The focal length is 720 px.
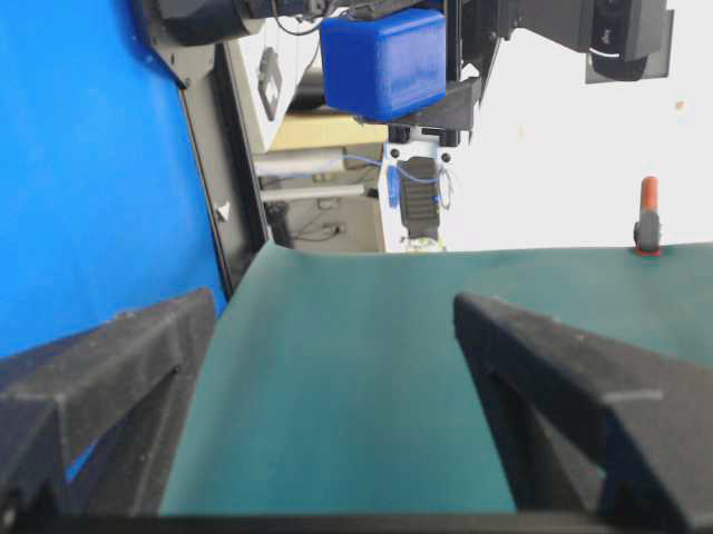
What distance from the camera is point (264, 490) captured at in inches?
24.69

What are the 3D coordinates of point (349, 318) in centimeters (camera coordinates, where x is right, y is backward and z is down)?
(-0.3, -86.6, 4.9)

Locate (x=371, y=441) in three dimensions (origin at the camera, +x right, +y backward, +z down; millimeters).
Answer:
(18, -672, 152)

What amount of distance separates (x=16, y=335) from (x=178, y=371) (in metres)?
0.409

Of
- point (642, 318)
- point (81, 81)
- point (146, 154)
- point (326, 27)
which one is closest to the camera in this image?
point (326, 27)

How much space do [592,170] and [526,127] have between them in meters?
0.336

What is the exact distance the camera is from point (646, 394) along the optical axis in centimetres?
8.8

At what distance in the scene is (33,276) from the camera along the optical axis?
0.513m

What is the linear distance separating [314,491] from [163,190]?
32.7cm

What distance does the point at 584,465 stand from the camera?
0.393 ft

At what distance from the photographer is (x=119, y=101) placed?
642 mm

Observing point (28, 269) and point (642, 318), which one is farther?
point (642, 318)

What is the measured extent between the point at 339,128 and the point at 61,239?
2.546m

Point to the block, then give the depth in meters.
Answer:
[384, 60], 0.292 meters

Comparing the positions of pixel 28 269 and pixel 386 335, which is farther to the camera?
pixel 386 335

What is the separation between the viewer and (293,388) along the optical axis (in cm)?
75.1

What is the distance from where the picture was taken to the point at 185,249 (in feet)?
2.518

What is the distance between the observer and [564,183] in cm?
307.4
